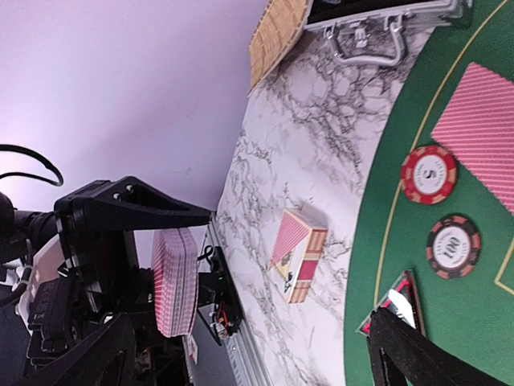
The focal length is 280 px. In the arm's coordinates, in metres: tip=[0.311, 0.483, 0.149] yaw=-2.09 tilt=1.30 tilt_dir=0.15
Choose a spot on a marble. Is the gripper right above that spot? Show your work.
Marble: pixel (316, 116)
Going straight down, the gripper lands at: (437, 300)
Offset right in the image ≈ -0.102 m
Offset up in the image ≈ 0.216 m
Image right, in the arm's axes = (cos(yaw), sin(yaw)) = (cos(-2.09), sin(-2.09)) = (-0.496, -0.868)
Image up, in the arm's axes = (-sin(yaw), cos(yaw)) = (0.868, -0.496)
Move = offset right · image right + offset up · image up = -0.102 · (-0.496, -0.868) + 0.216 · (0.868, -0.496) = (0.238, -0.019) m
Target = tip + move = (0.311, 0.483) + (0.238, -0.019) = (0.549, 0.464) m
Distance to move = √(0.238² + (-0.019)²) = 0.239 m
Lined up (within 0.02 m)? 0.239 ≥ 0.02, so no
